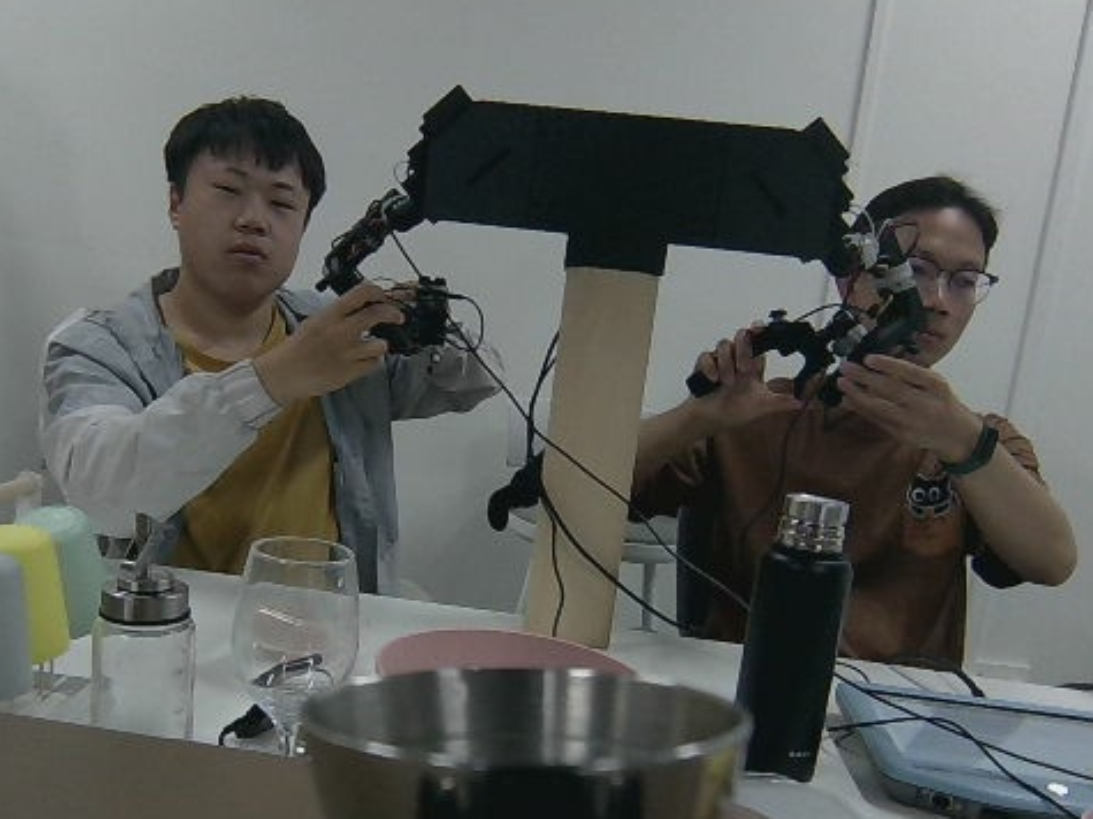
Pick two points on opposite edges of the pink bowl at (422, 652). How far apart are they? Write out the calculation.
True span: about 17.3 cm
Opposite edges: (378, 653), (599, 653)
Apparent span = 599 - 378 = 221 px
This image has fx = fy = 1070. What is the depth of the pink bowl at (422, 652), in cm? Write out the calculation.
Depth = focal length * true span / apparent span = 1070 * 17.3 / 221 = 83.8 cm
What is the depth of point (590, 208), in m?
1.06
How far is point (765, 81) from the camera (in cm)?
225.5
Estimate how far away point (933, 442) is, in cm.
116.0
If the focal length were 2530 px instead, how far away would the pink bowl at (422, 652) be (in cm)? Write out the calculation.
Depth = focal length * true span / apparent span = 2530 * 17.3 / 221 = 198.0 cm
